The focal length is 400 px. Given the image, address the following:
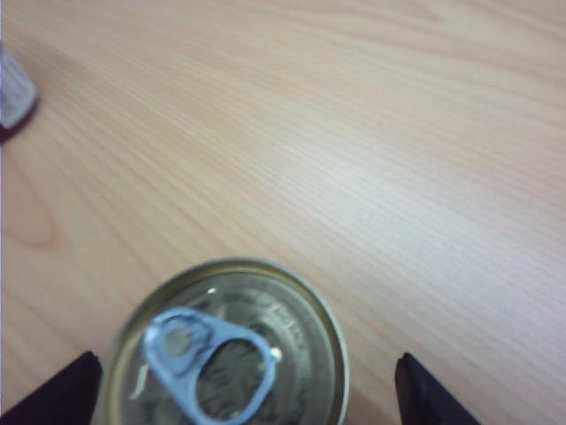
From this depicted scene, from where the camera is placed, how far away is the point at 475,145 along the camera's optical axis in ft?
0.56

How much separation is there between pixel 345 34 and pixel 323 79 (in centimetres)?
3.8

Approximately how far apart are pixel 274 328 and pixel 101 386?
0.04 m

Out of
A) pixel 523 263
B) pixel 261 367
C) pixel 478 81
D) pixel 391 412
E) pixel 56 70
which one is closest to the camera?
pixel 261 367

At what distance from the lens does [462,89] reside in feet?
0.62

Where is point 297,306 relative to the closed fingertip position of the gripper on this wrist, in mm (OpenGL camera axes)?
(11, 13, -4)

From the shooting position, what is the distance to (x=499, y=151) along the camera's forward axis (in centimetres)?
16.7

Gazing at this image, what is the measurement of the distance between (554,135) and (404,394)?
13.8 cm

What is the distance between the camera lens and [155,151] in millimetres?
186

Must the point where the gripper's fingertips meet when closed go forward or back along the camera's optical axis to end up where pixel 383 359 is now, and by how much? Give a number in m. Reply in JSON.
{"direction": "forward", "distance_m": 0.031}

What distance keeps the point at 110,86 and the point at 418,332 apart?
19.2 centimetres

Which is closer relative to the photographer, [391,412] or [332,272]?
[391,412]

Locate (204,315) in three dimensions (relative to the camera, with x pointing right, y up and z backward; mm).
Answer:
(-21, -26, -101)

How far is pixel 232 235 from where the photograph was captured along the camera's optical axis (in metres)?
0.16

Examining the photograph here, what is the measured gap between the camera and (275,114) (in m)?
0.19

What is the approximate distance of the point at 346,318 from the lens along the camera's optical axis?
0.443 ft

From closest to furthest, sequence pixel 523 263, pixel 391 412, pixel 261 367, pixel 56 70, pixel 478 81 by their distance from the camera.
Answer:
pixel 261 367, pixel 391 412, pixel 523 263, pixel 478 81, pixel 56 70

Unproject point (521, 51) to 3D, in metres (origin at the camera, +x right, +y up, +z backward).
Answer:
(0.115, 0.079, -0.200)

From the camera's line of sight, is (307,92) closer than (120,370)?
No

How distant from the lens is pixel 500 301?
0.438 ft

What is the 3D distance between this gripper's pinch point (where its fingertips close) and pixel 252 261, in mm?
26

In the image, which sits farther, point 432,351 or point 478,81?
point 478,81

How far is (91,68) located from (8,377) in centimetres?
16.4

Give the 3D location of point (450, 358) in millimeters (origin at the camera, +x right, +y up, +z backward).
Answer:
(50, -45, -125)

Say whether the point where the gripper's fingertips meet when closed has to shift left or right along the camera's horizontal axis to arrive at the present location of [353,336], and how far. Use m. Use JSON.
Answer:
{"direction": "right", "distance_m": 0.030}

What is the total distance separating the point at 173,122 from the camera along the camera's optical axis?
195mm
